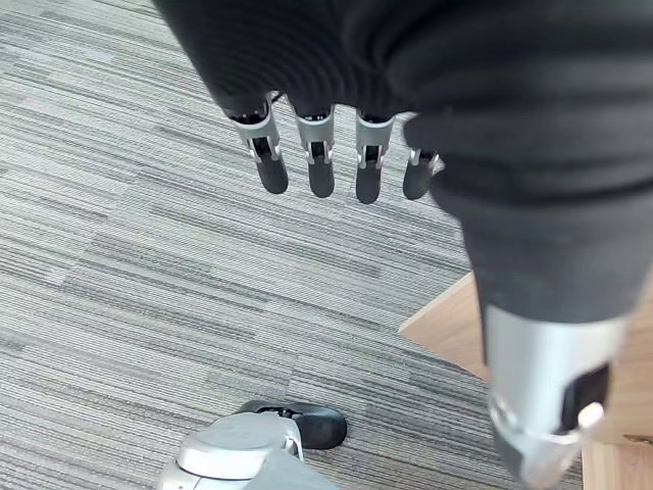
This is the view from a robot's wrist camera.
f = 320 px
camera range to point (15, 299) (centimeters):
47.8
point (296, 334) distance to camera (centimeters):
51.5
distance from point (214, 320) to point (15, 299) (centimeters):
29.4
point (588, 413) vs point (111, 202) farther:
point (111, 202)
point (552, 331) depth (from camera) (centimeters):
6.6
